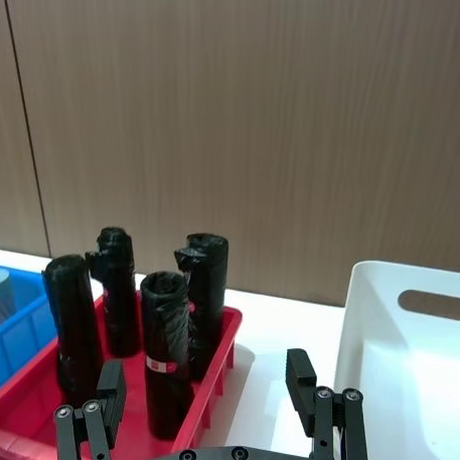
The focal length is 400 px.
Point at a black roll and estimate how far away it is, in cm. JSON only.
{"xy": [67, 282], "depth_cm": 35.8}
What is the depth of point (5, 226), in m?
0.776
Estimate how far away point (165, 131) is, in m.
0.591
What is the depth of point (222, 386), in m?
0.431
